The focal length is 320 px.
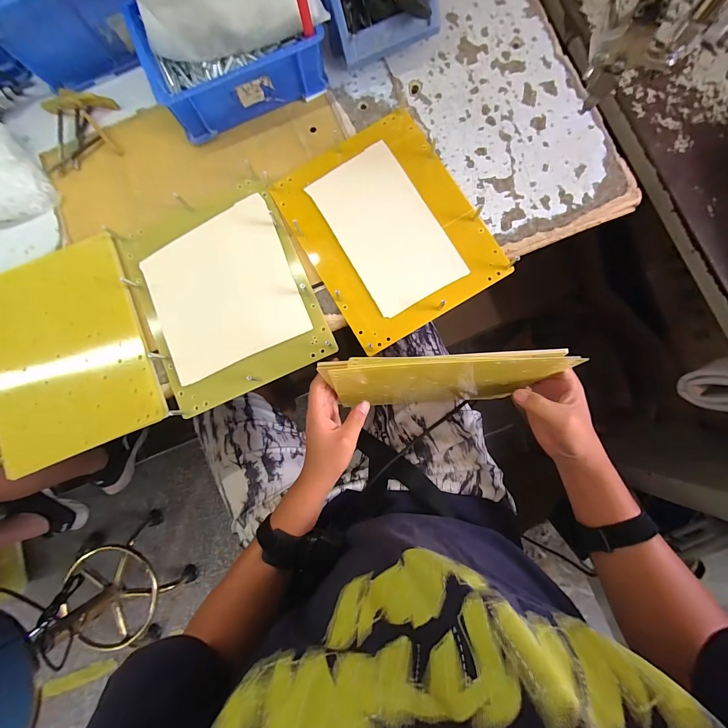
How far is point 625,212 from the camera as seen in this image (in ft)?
1.256

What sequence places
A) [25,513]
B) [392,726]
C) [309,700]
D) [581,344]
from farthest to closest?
[25,513] > [581,344] > [309,700] > [392,726]

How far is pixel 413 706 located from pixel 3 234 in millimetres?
652

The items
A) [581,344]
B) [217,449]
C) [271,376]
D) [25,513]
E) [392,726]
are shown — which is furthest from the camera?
[25,513]

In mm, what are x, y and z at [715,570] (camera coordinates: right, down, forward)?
(517, 304, 476)

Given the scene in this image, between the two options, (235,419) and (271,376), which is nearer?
(271,376)

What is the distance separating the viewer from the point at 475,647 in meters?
0.210

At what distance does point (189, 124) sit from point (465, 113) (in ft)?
1.096

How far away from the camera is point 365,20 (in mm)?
398

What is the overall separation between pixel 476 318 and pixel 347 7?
67.0cm

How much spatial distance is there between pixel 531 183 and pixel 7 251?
0.657 m

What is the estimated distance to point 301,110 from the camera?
0.415 m

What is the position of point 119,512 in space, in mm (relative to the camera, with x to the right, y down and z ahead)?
(-852, 517, 1133)

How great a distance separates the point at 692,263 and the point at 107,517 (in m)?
1.605

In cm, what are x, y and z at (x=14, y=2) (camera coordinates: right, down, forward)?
(-37.0, -38.3, 34.4)

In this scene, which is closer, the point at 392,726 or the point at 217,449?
the point at 392,726

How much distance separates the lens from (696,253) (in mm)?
381

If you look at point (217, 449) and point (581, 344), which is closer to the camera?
point (217, 449)

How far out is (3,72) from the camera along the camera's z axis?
1.321 ft

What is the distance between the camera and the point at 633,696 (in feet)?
0.587

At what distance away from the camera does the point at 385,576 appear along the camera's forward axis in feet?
1.002

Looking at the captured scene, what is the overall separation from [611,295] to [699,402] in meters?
0.361

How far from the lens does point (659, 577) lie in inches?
12.62
